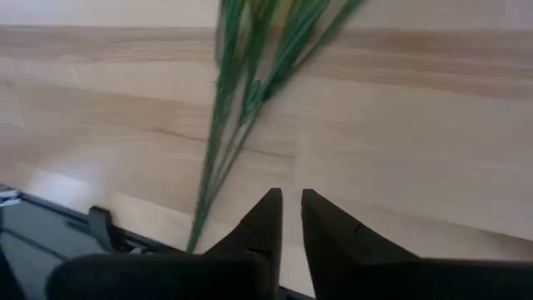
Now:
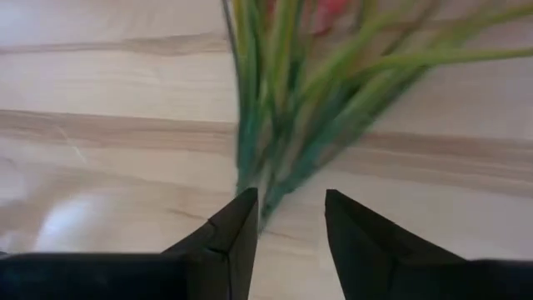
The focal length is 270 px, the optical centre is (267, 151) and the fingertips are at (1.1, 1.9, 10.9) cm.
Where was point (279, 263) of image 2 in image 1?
[258, 182]
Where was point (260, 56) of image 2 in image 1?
out of view
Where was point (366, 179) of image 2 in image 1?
[342, 83]
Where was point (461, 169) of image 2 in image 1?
[435, 67]
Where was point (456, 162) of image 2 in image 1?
[430, 60]
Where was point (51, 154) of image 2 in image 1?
[47, 73]
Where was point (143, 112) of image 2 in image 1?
[132, 20]
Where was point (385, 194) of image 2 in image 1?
[360, 99]
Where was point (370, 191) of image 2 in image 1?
[346, 96]
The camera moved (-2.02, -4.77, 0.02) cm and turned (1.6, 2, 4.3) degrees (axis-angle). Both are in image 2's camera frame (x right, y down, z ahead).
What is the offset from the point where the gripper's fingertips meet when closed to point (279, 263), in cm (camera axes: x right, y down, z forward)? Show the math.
Match in image 1: (258, 182)
Lens distortion: small
With the camera's turn undone = (258, 182) rotated by (-1.6, -2, -4.3) degrees = (251, 191)
Parallax in y = 191 - 263 = -72 px
Pixels from centre = 191 - 151 = 40 px
Depth = (focal length × move down - pixels from centre × move ahead) / parallax = (270 × (-4.77) - 40 × 0.02) / (-72) = (-1287.9 - 0.8) / (-72) = -1288.7 / (-72) = 17.9 cm
Right of the camera = (x - centre x) × depth / focal length = (279 - 267) × 17.9 / 270 = 0.8 cm
Down from the camera = (y - centre y) × depth / focal length = (263 - 151) × 17.9 / 270 = 7.4 cm
From the fingertips = (right, down, depth) - fingertips = (0.8, 7.4, 17.9) - (1.1, 1.9, 10.9) = (-0.3, 5.5, 7.0) cm
Between the fingers? no
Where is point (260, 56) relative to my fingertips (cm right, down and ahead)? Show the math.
Match in image 1: out of view, so can't triangulate
Depth by eye ≈ 12.6 cm
Right of the camera = (x - centre x) × depth / focal length = (260 - 267) × 12.6 / 270 = -0.3 cm
Down from the camera = (y - centre y) × depth / focal length = (56 - 151) × 12.6 / 270 = -4.4 cm
From the fingertips = (right, down, depth) - fingertips = (-0.3, -4.4, 12.6) - (1.1, 1.9, 10.9) = (-1.4, -6.3, 1.7) cm
Between the fingers? no
